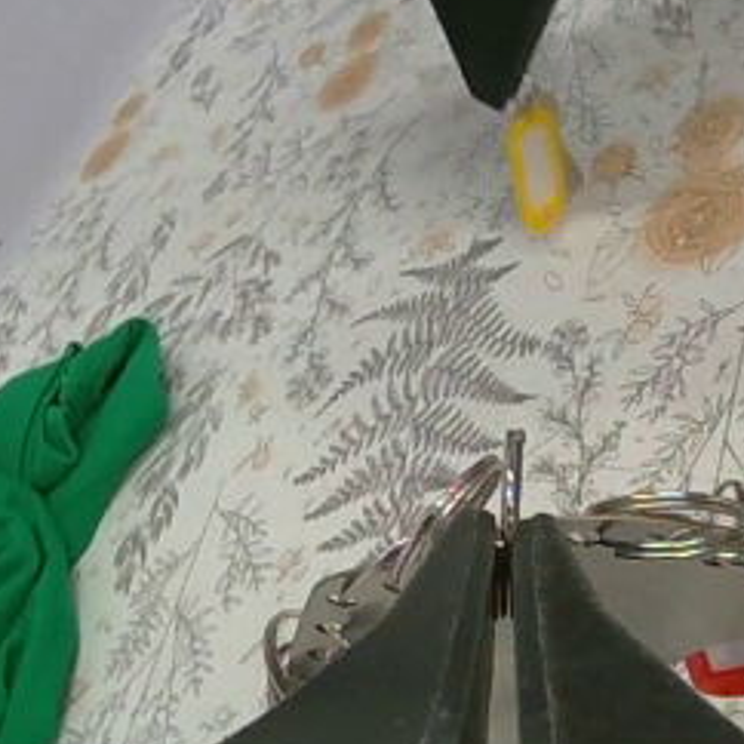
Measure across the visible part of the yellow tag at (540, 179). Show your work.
Actual size ≈ 4.5 cm
Opposite edges: (531, 106), (547, 228)
Size in the image = sqrt((547 - 531)^2 + (228 - 106)^2) = 123 px
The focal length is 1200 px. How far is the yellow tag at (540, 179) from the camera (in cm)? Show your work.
Depth = focal length * actual size / size in the image = 1200 * 4.5 / 123 = 43.9 cm
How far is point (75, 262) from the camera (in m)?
0.645
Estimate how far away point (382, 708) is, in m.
0.086
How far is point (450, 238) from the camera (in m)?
0.470
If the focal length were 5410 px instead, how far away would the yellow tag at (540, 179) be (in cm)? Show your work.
Depth = focal length * actual size / size in the image = 5410 * 4.5 / 123 = 197.9 cm
